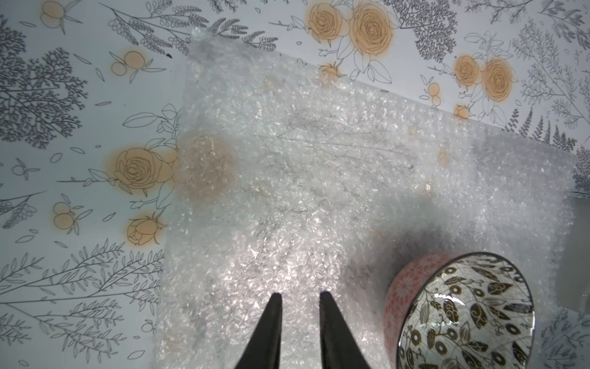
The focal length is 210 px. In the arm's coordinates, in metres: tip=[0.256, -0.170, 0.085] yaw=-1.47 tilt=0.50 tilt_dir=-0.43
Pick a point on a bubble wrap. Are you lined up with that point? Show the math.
Bubble wrap: at (332, 180)
Where the gripper would land: (274, 247)
Offset right in the picture ≈ 0.049 m
Offset up in the picture ≈ 0.049 m
Picture right, in the arm's axes = (cos(yaw), sin(yaw)) = (cos(-1.47), sin(-1.47)) = (0.101, -0.995)
Picture up, in the arm's axes = (-sin(yaw), cos(yaw)) = (0.995, 0.101)
Move = offset right × picture right + offset up × picture up = 0.049 × (0.101, -0.995) + 0.049 × (0.995, 0.101) = (0.054, -0.044) m
New position = tip + move = (0.256, -0.170) + (0.054, -0.044) = (0.310, -0.214) m
Distance to move = √(0.054² + (-0.044)²) = 0.070 m
Lined up (within 0.02 m)? 0.070 ≥ 0.02, so no
